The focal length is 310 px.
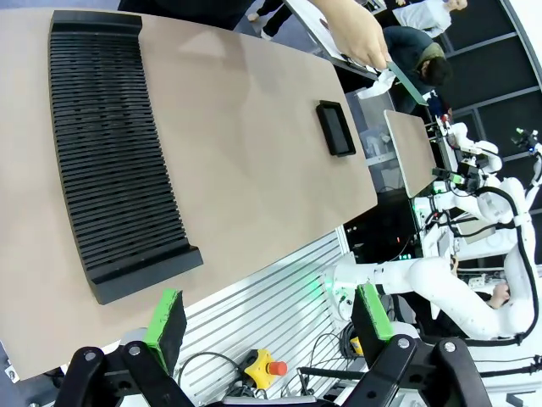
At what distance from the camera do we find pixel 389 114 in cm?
193.2

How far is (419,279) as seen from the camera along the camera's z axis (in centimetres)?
84.4

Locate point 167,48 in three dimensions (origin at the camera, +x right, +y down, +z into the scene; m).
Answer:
(-0.218, -0.336, 0.563)

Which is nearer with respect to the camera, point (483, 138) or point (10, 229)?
point (10, 229)

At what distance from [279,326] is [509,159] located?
4.648 m

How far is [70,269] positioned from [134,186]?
0.162 m

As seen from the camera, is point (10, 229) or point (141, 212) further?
point (141, 212)

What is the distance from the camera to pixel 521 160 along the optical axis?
11.365 ft

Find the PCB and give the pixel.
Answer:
(406,80)

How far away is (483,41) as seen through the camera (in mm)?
3203

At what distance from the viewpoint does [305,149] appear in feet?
2.772

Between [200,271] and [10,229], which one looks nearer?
[10,229]

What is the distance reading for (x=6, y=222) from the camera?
0.303 meters

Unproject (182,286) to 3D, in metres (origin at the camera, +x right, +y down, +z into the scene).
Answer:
(-0.150, 0.133, 0.498)

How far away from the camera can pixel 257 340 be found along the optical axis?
2.560 ft

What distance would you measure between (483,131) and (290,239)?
15.142 feet

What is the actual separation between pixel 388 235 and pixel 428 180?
673 mm

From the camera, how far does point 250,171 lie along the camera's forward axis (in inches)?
26.55
